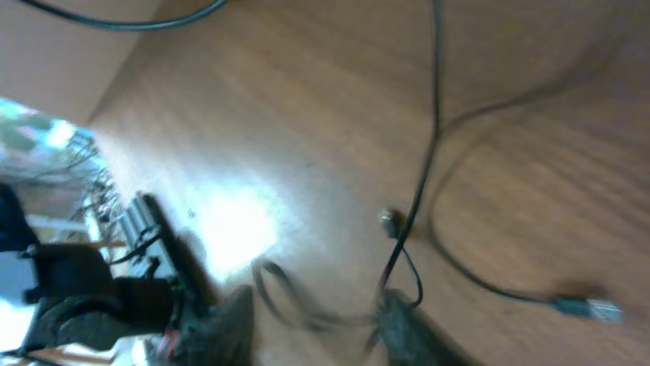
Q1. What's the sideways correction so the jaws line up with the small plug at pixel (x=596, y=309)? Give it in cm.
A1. right 17.8 cm

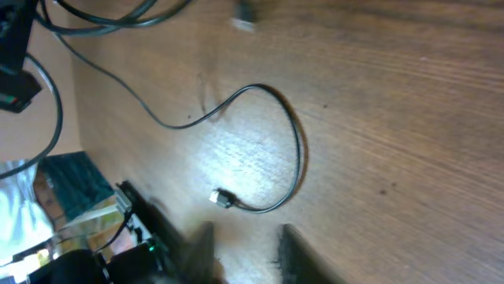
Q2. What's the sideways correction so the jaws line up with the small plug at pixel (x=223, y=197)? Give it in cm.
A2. left 3.1 cm

